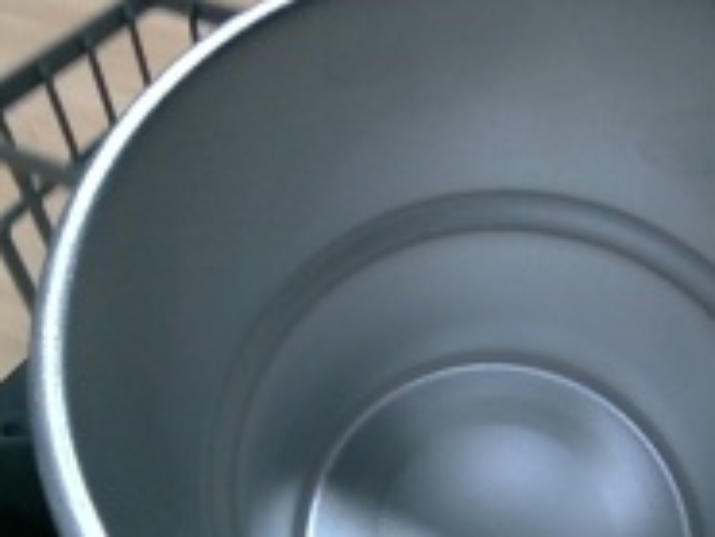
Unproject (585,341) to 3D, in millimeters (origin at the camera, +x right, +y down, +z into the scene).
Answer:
(27, 9, 98)

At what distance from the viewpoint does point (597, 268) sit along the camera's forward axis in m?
0.092

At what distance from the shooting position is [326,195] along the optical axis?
8.5 centimetres

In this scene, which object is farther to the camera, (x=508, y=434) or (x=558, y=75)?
(x=508, y=434)

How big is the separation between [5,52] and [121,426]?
0.451 metres

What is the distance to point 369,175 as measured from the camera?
86 mm

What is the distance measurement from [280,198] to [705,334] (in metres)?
0.047

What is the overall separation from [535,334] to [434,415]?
1.7cm

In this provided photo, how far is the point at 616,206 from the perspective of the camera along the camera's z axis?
8.7 centimetres

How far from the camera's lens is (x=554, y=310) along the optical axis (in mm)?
98

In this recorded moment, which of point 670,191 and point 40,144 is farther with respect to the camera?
point 40,144

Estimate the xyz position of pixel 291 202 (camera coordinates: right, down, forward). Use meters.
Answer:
(-0.006, -0.006, 0.082)

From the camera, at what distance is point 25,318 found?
33.1cm

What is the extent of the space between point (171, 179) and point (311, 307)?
0.088 feet

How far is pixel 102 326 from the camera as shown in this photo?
63mm

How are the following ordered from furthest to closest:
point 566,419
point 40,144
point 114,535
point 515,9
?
point 40,144 > point 566,419 > point 515,9 > point 114,535

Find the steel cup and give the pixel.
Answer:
[554,365]

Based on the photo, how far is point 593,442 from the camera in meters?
0.101
